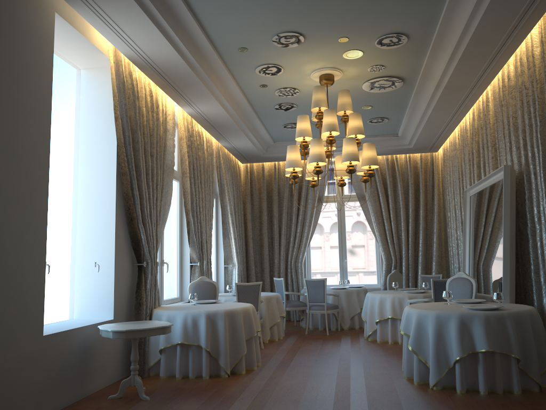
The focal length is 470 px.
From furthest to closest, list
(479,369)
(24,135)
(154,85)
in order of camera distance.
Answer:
(154,85) → (479,369) → (24,135)

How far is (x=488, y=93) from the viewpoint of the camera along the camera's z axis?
7737 millimetres

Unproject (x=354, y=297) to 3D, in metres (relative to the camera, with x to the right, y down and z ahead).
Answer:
(1.74, 1.98, 10.14)

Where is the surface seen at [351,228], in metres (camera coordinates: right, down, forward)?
(3.10, 0.91, 18.63)

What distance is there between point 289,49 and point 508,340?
14.7 feet

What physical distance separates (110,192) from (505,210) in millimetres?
5119

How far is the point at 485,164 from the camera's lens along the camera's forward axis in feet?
26.5

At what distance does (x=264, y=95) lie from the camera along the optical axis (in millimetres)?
8226

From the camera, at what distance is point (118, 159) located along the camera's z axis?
6163 millimetres

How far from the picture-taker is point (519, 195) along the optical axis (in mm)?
6465

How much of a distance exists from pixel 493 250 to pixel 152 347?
494cm

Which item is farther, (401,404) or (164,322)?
(164,322)

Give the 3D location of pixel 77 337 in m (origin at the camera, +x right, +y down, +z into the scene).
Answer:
(-2.10, 1.42, 5.07)

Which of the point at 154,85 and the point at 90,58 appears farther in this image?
the point at 154,85

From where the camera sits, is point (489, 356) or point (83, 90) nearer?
point (489, 356)

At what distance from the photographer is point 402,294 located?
8183mm

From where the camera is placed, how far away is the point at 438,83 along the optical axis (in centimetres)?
731

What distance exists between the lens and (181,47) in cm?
594

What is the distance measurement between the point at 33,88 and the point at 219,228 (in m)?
6.94

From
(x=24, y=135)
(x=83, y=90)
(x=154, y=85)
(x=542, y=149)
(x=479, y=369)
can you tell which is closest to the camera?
(x=24, y=135)

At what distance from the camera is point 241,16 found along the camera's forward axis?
561cm

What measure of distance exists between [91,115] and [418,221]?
8.34m

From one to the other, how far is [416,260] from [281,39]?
7359mm
